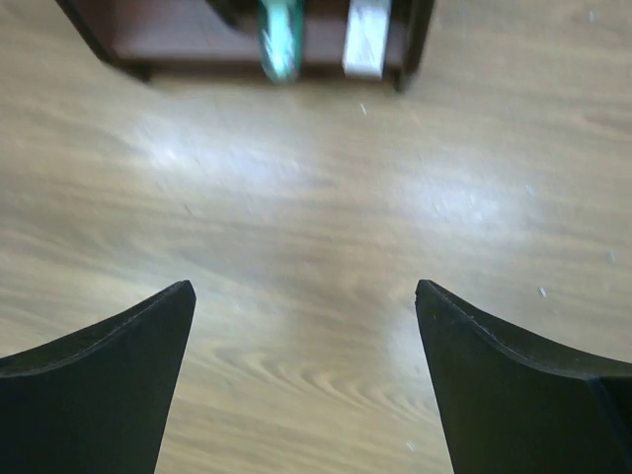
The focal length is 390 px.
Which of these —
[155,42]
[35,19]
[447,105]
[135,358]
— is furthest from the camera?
[35,19]

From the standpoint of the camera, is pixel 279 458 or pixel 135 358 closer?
pixel 135 358

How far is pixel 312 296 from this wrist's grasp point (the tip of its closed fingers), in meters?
0.125

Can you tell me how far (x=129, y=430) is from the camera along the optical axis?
99mm

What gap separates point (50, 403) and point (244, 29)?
0.210 metres

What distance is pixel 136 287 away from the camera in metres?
0.285

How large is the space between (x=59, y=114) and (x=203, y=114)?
0.360 feet

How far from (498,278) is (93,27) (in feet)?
0.957

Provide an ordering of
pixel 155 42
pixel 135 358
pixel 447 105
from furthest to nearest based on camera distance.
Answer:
pixel 447 105 > pixel 155 42 > pixel 135 358

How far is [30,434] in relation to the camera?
0.066 meters

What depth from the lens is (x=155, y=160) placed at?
10.88 inches

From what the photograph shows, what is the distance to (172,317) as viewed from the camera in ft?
0.420

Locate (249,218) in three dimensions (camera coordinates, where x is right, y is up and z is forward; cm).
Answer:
(-4.9, 1.4, 27.3)

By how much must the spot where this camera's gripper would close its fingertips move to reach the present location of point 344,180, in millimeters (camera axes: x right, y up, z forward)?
(23, 60, 116)

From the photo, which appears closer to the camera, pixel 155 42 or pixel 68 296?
pixel 155 42

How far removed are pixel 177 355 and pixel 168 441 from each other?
0.207 meters

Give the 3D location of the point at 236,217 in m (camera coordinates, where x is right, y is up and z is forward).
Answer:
(-0.058, 0.015, 0.274)

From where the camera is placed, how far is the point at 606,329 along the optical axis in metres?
0.255

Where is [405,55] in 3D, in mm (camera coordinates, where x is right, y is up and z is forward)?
(46, 97, 204)

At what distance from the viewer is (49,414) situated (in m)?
0.071

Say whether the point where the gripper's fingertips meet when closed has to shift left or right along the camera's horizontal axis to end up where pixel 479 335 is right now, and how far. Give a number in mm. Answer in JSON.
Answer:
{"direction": "right", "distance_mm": 44}

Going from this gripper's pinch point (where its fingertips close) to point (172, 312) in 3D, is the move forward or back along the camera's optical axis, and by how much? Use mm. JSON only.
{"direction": "back", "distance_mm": 21}

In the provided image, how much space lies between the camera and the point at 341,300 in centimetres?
27.1

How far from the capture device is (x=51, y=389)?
0.234ft

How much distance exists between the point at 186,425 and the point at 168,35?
267 mm

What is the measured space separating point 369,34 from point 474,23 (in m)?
0.096

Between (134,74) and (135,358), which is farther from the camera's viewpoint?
(134,74)
